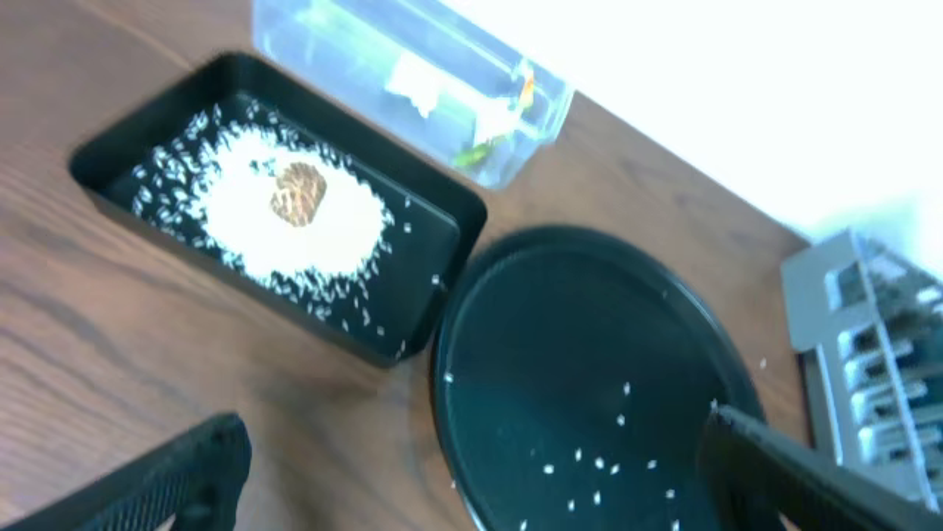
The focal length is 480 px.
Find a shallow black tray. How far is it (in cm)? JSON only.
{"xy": [237, 86], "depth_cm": 43.1}
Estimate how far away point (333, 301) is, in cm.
37.8
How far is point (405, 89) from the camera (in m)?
0.45
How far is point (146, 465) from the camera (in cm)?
6.9
